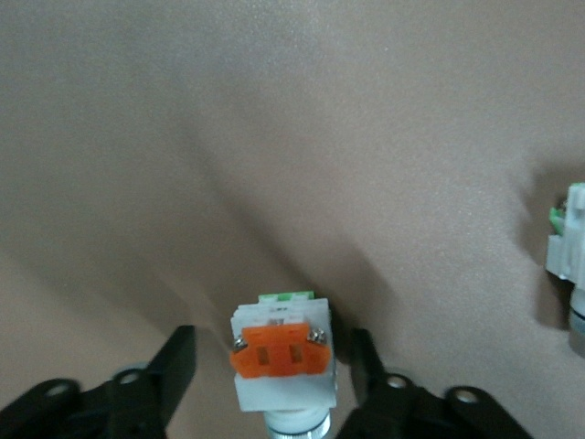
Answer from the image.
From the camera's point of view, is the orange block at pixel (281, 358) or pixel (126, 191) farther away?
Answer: pixel (126, 191)
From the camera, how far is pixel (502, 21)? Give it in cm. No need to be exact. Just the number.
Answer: 12
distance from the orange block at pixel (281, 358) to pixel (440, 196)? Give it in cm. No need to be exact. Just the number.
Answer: 8
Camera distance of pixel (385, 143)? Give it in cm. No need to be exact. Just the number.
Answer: 13
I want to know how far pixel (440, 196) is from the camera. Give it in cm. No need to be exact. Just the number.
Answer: 13
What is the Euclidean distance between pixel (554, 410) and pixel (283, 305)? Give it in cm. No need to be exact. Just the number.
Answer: 12
